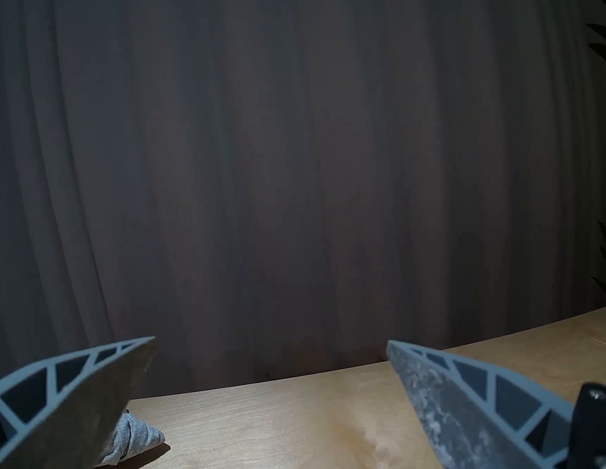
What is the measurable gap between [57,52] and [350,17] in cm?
81.7

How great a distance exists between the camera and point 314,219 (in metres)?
1.025

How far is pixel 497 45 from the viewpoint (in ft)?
3.081

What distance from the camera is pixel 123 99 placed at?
88.1 cm

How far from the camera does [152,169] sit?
91.9 cm

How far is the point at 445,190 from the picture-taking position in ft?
3.225

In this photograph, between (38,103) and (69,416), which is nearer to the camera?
(69,416)

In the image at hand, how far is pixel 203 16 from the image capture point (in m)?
0.885

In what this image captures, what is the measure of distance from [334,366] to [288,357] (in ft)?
0.519

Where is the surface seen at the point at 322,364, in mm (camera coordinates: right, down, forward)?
(69, 429, 1108)

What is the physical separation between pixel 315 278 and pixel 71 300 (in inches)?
28.90

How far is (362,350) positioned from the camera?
110.6 cm

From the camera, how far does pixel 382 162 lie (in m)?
0.994

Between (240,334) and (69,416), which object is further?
(240,334)

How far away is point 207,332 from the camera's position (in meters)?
0.997

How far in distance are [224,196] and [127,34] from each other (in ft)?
1.736

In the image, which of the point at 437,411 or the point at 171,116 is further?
the point at 171,116

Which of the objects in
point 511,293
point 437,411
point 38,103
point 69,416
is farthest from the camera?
point 511,293

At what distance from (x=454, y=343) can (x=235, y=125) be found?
3.098 feet

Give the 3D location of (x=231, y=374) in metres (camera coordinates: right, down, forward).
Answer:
(-0.218, 0.439, 1.028)

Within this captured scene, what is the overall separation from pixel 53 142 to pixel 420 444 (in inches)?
41.34

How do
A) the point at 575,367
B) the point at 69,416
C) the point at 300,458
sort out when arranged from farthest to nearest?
the point at 575,367, the point at 300,458, the point at 69,416

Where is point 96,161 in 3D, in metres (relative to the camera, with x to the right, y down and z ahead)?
(-0.563, -0.205, 0.870)
